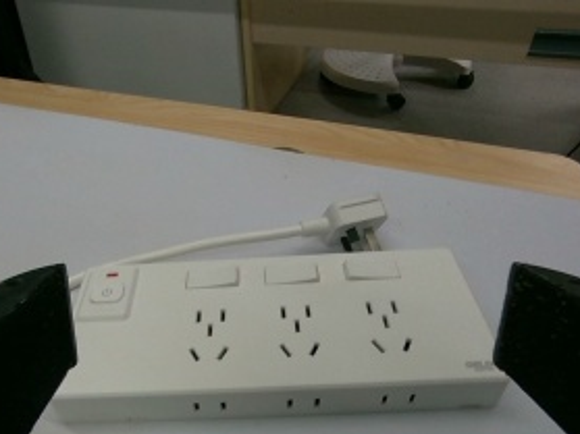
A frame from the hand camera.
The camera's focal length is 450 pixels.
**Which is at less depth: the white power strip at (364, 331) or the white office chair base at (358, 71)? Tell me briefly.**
The white power strip.

